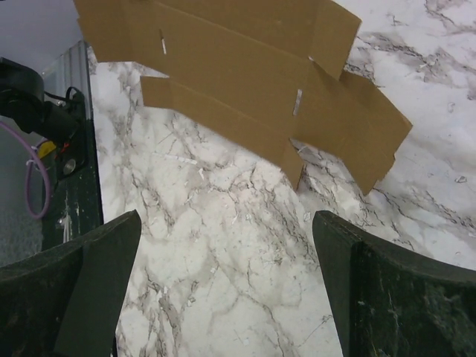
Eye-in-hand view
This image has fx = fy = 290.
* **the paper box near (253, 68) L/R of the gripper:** right
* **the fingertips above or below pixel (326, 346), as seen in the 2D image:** above
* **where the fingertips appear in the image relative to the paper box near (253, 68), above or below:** below
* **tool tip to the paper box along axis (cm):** 19.0
